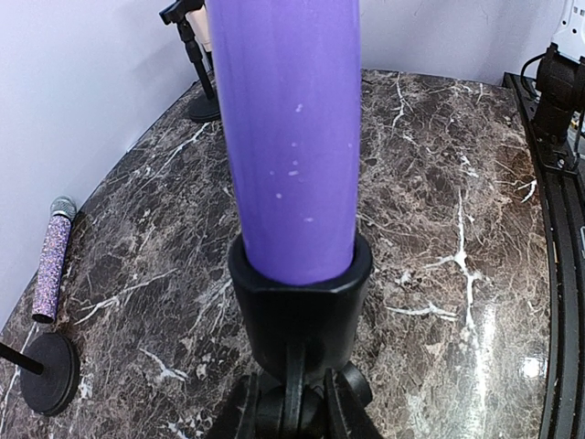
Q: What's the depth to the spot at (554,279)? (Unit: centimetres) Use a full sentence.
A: The spot at (554,279) appears at a camera distance of 25.1cm.
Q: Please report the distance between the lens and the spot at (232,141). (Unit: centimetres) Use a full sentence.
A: The distance from the camera to the spot at (232,141) is 6.8cm.
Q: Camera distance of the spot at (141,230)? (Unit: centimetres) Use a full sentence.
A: Relative to the camera, the spot at (141,230) sits at a depth of 41.7cm.
